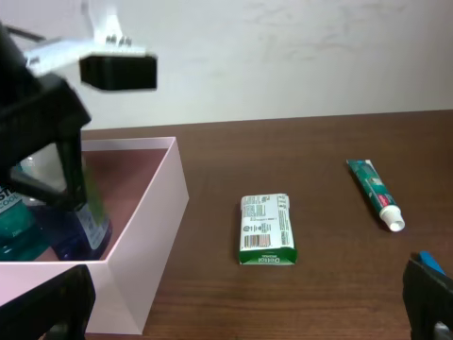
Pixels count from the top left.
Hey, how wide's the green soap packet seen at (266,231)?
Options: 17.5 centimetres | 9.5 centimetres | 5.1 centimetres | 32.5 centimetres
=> 5.1 centimetres
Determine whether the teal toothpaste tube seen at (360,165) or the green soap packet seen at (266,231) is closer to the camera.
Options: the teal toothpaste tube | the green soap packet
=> the green soap packet
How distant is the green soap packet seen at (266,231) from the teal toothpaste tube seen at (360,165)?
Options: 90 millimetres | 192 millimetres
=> 192 millimetres
